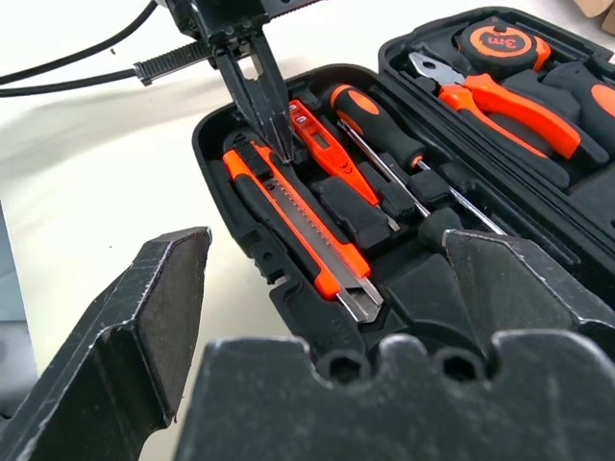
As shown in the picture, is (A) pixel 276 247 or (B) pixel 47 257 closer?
(A) pixel 276 247

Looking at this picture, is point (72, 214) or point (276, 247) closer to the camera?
point (276, 247)

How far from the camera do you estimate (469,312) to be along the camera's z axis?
92mm

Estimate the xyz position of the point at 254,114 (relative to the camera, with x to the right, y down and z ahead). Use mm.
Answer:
(-30, -69, 226)

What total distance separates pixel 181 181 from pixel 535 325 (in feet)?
0.769

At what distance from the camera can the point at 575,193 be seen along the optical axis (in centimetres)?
20.3

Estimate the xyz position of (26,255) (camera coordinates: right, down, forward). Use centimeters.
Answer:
(-17.5, 1.7, 23.6)

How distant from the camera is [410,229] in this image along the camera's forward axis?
211mm

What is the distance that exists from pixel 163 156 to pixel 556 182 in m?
0.251

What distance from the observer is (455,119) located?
23.8 cm

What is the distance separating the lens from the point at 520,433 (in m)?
0.042

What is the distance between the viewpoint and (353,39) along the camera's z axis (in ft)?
1.073

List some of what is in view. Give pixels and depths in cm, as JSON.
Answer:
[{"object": "knife", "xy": [299, 217], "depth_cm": 21.2}, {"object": "tester", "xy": [321, 149], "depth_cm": 23.9}]

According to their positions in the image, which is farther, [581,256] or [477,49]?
[477,49]

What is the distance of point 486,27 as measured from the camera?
0.979 ft

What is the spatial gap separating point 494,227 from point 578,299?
0.151m

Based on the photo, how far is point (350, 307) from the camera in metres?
0.181

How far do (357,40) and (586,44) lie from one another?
169mm
